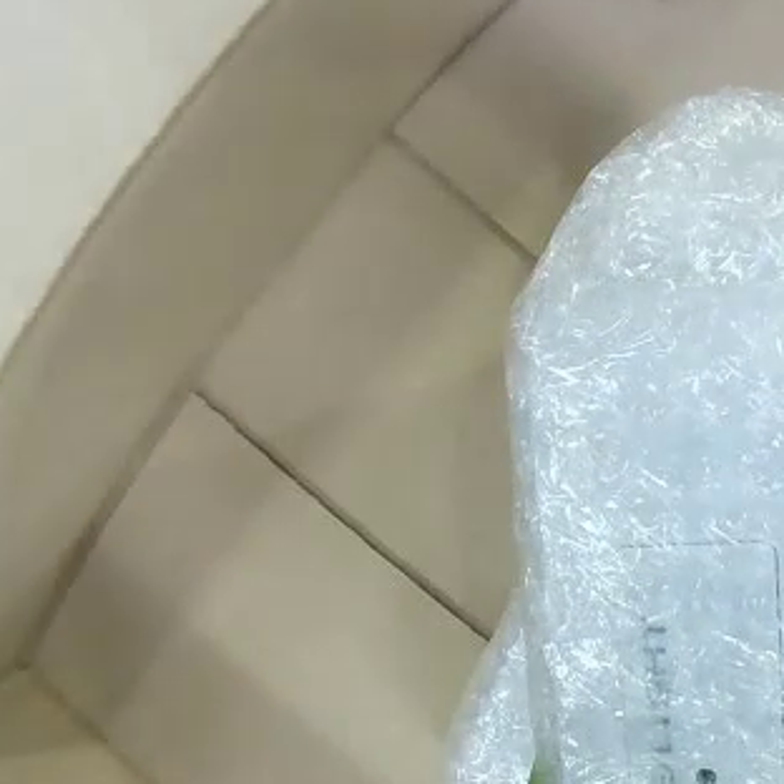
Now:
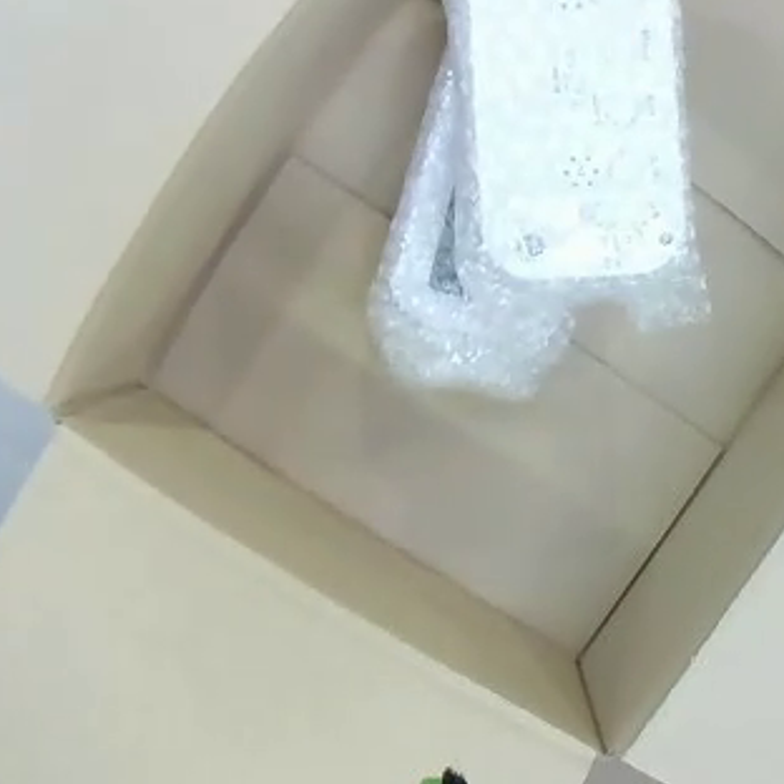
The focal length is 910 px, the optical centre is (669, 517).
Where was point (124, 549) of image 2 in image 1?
out of view
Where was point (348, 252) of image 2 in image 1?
[270, 547]
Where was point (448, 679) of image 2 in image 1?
out of view
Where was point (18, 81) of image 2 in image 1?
out of view
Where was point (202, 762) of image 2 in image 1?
out of view
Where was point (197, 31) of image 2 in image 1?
out of view
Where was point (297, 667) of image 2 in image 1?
out of view
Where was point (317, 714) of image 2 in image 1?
out of view
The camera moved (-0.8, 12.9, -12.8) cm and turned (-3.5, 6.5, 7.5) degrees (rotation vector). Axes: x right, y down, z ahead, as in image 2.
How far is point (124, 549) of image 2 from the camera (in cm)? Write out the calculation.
In image 1: out of view, so can't triangulate
Depth by eye ≈ 28.2 cm
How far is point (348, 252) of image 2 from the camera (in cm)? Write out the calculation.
In image 1: (270, 547)
Lens distortion: too large to triangulate
Depth by eye ≈ 37.4 cm
